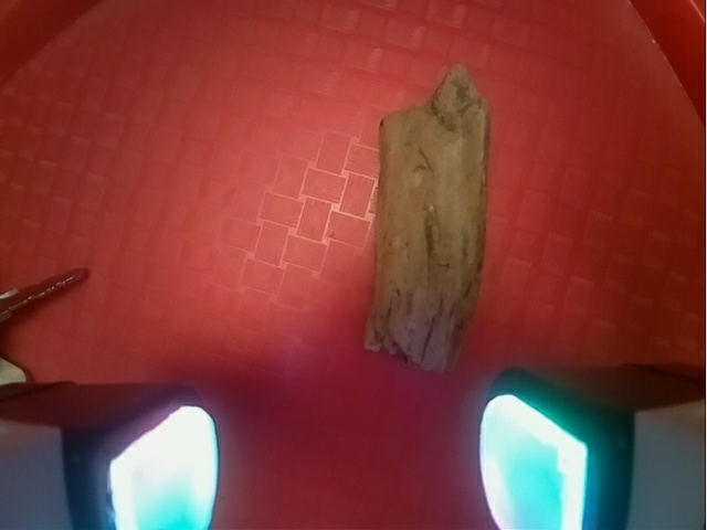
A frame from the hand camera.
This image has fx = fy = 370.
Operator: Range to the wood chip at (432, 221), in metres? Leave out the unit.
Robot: 0.070
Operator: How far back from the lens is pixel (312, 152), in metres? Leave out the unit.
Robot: 0.086
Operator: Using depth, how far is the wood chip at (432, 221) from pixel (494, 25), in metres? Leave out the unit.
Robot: 0.054
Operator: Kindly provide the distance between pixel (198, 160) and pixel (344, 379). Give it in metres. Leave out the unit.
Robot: 0.064
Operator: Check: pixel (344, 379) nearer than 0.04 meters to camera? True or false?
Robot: false
